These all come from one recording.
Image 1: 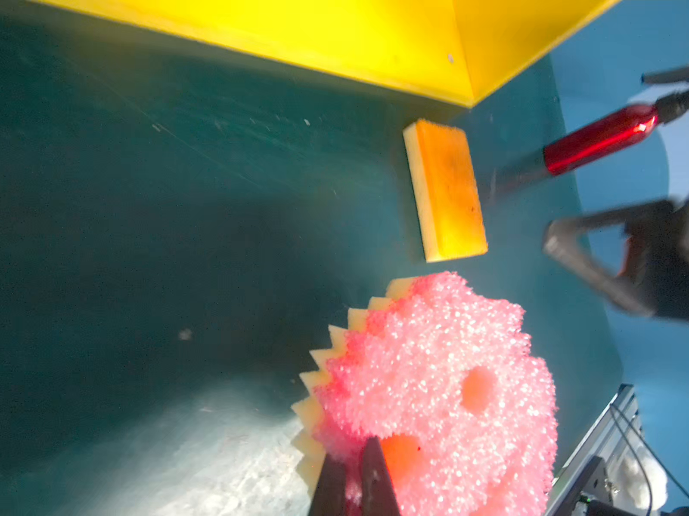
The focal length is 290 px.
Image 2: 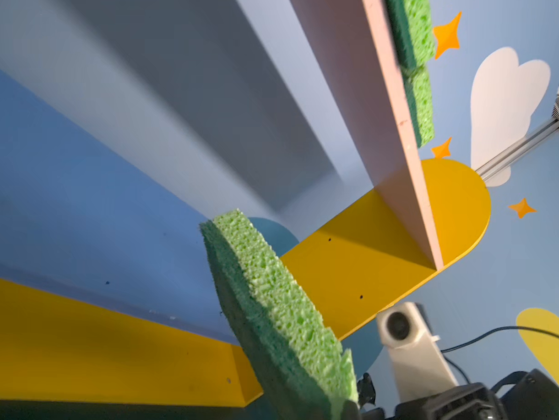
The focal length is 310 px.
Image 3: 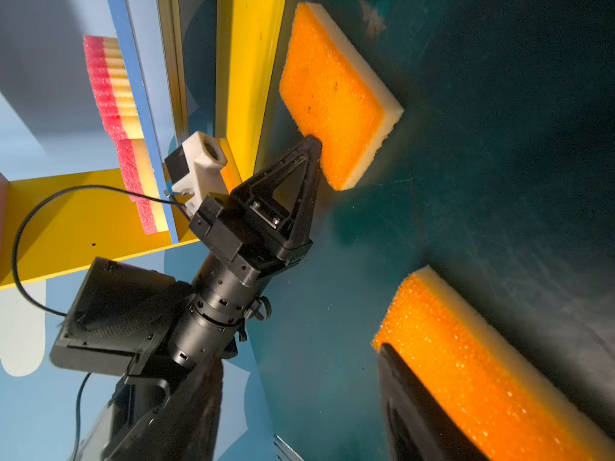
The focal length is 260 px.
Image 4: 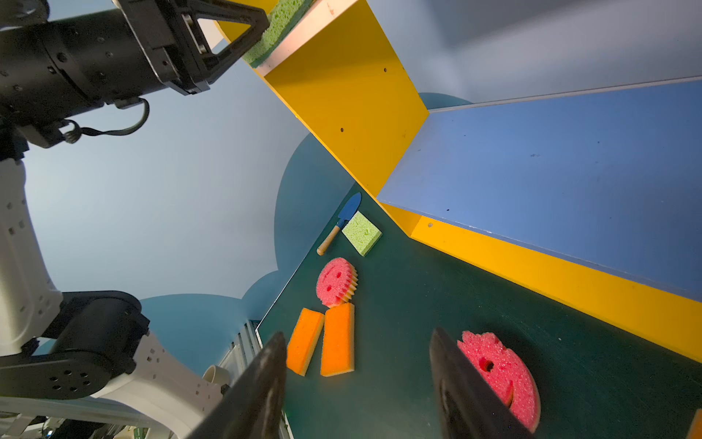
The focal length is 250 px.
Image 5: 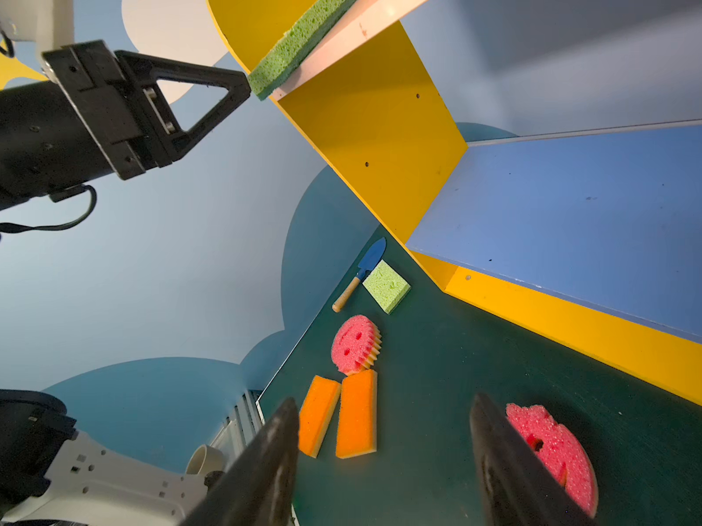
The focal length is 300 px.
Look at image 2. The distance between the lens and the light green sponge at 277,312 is 109 millimeters.
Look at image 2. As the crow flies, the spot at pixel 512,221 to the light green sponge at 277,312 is 872 millimeters.
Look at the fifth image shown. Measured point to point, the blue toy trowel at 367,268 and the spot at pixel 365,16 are 598 millimeters apart.
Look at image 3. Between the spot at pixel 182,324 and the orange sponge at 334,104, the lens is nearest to the orange sponge at 334,104.
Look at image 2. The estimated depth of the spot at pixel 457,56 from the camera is 566 millimeters.
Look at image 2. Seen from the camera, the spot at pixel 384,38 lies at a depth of 190 millimeters.
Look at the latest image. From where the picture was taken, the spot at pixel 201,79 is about 215 millimeters away.
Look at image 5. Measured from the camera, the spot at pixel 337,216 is 821 millimeters away.
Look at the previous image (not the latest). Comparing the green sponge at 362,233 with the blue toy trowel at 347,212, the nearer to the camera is the green sponge.
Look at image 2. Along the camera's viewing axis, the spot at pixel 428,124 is 246 millimeters out.
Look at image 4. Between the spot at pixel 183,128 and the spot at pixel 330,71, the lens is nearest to the spot at pixel 330,71.
